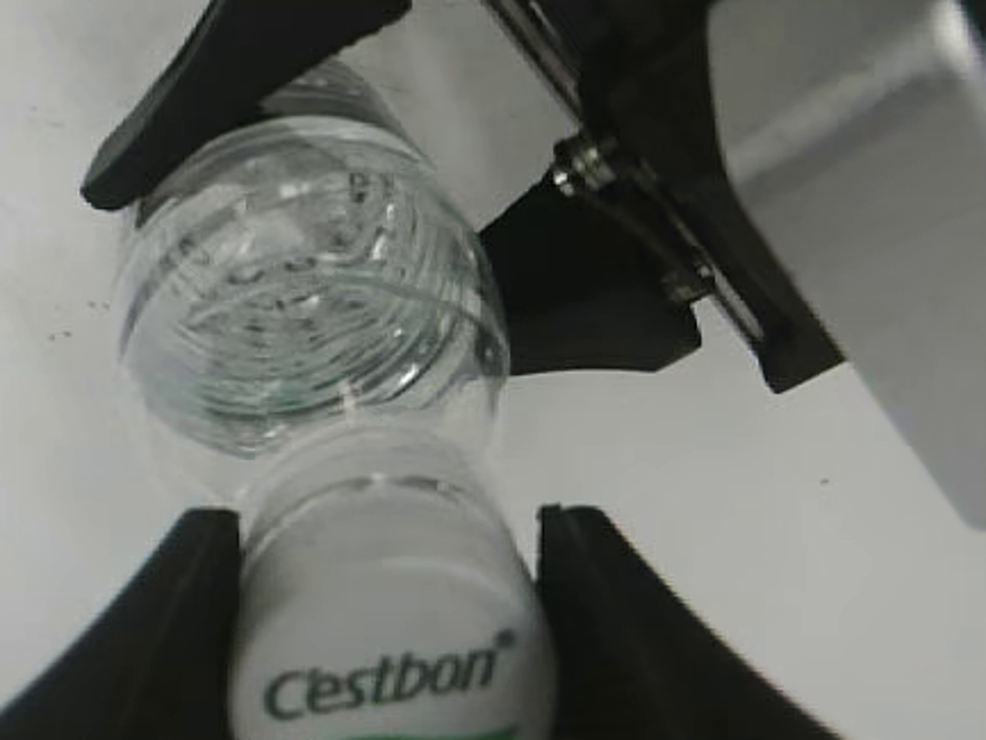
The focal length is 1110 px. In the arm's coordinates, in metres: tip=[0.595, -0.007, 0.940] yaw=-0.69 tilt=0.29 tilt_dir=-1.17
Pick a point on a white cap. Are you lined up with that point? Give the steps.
White cap: pixel (390, 686)
Spot straight below the gripper: (395, 603)
Offset right in the picture ≈ -0.004 m
Offset up in the picture ≈ 0.007 m, after correcting for the viewing angle (in raw pixels, the point is below the landing spot)
Picture right, in the arm's axes = (cos(yaw), sin(yaw)) = (cos(-0.69), sin(-0.69)) = (0.771, -0.637)
Picture up, in the arm's axes = (-sin(yaw), cos(yaw)) = (0.637, 0.771)
Move = offset right · picture right + offset up · picture up = -0.004 · (0.771, -0.637) + 0.007 · (0.637, 0.771) = (0.001, 0.008) m
New position = tip + move = (0.595, -0.007) + (0.001, 0.008) = (0.596, 0.001) m
Distance to move = √(0.001² + 0.008²) = 0.008 m
Lined up (within 0.02 m)? 0.008 < 0.02, so yes
